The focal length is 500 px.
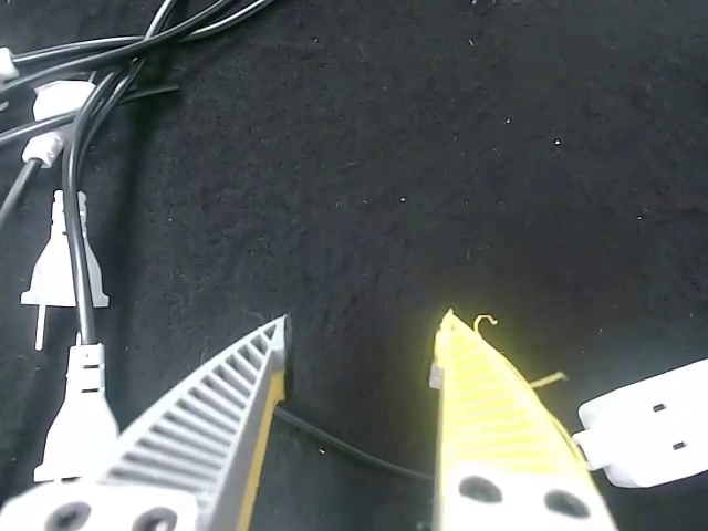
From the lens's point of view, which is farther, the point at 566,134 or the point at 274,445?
the point at 566,134

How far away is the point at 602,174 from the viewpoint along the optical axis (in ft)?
0.690

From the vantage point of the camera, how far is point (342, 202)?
0.195m

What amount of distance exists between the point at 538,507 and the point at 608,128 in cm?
19.4

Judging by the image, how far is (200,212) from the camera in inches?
7.43

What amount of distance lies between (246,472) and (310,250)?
0.350 feet

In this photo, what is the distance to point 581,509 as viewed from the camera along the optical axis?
7.4 cm

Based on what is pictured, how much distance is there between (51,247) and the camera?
0.162 metres

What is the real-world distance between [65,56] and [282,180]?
0.101 meters

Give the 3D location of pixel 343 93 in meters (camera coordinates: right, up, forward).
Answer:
(0.001, 0.070, 0.216)

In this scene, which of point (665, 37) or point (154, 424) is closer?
point (154, 424)

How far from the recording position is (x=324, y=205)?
7.65 inches

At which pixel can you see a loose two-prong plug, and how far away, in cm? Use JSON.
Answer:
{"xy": [61, 278], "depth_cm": 15.9}

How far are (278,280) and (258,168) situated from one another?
0.048m

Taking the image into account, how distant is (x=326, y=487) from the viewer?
0.516 ft

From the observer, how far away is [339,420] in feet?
0.541

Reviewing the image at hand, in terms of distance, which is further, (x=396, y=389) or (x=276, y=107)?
(x=276, y=107)

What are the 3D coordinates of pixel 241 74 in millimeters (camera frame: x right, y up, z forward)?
(-43, 78, 216)
